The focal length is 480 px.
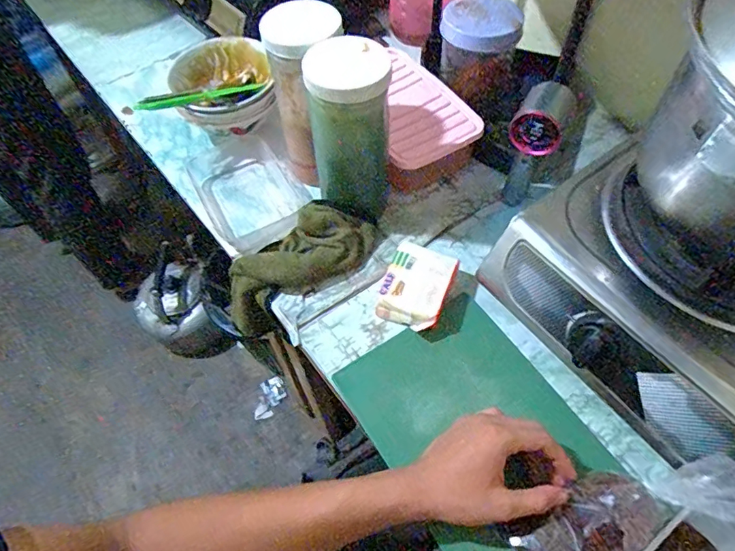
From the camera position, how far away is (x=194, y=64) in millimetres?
699

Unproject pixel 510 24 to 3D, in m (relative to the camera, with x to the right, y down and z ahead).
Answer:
(0.189, -0.333, 0.629)

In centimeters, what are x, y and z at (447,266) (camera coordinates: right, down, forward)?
(9.3, -1.0, 55.2)

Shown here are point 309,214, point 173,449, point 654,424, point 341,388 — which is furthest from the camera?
point 173,449

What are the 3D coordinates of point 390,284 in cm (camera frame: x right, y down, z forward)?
(2.7, 1.0, 53.9)

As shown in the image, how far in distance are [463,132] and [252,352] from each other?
3.020 feet

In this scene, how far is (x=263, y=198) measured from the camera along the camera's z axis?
64.5 centimetres

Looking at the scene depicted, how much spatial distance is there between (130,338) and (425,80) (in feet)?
3.293

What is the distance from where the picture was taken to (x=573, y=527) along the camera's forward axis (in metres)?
0.397

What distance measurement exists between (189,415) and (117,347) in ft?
0.850

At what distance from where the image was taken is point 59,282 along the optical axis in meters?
1.152

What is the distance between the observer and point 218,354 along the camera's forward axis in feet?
4.278

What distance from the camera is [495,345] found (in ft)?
1.746

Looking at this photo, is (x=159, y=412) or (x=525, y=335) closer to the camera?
(x=525, y=335)

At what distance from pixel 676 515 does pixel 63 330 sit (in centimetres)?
127.3

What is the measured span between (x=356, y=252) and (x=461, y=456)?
10.83 inches

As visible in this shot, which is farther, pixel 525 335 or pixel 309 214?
pixel 309 214

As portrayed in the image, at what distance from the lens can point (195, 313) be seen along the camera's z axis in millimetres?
1252

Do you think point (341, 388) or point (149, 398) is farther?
point (149, 398)

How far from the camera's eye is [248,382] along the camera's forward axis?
129.9 centimetres

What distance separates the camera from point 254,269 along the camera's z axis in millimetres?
574

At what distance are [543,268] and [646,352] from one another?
12.2 cm

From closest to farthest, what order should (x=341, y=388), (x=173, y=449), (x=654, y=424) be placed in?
(x=654, y=424), (x=341, y=388), (x=173, y=449)
